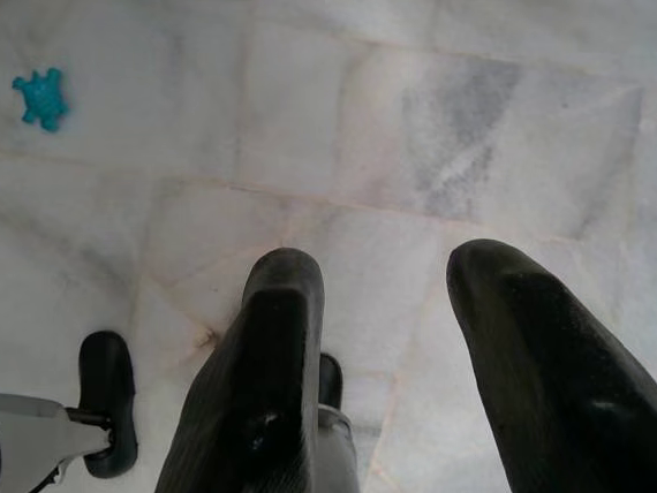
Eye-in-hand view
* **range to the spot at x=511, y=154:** 0.66 metres.
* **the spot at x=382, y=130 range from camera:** 0.67 metres.
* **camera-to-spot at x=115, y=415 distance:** 0.60 metres.
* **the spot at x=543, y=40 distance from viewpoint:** 0.68 metres.
